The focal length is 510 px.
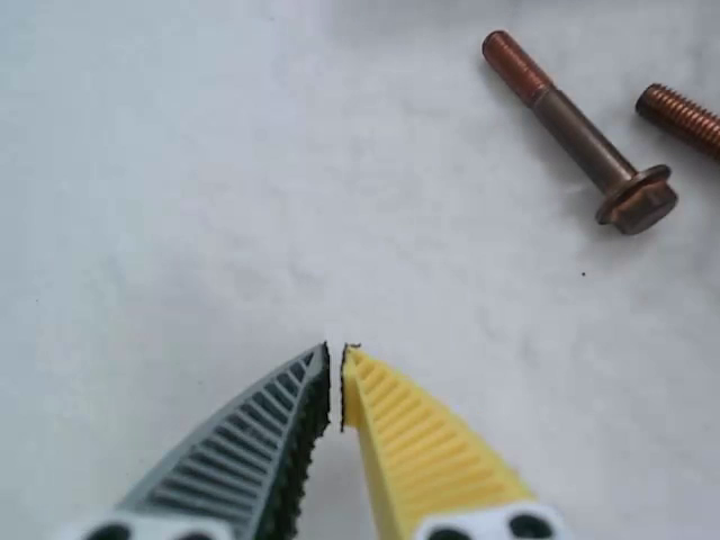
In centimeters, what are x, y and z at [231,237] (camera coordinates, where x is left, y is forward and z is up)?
(5.4, 21.3, 1.4)

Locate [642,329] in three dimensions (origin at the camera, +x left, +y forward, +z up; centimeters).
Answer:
(-8.0, 14.4, -1.6)

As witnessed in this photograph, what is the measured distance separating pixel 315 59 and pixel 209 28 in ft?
0.22

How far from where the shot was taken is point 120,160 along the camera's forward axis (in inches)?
9.94

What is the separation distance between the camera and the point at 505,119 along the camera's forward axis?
17.4 centimetres

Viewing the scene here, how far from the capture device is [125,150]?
0.829ft

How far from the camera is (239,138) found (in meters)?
0.22

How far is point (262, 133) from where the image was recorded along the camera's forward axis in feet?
0.71

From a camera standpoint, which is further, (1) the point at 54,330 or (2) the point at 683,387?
(1) the point at 54,330

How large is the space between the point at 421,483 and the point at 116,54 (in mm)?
277

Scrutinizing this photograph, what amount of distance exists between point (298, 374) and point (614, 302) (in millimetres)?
94

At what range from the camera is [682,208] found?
0.480 feet

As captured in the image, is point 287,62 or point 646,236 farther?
point 287,62

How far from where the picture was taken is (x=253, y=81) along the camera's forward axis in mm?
225

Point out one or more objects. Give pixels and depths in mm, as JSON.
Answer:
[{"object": "flanged bolt", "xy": [581, 131], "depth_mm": 154}]

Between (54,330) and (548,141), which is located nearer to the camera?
(548,141)

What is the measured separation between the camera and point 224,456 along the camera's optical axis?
9.3 centimetres

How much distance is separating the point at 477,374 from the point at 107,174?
0.20 m
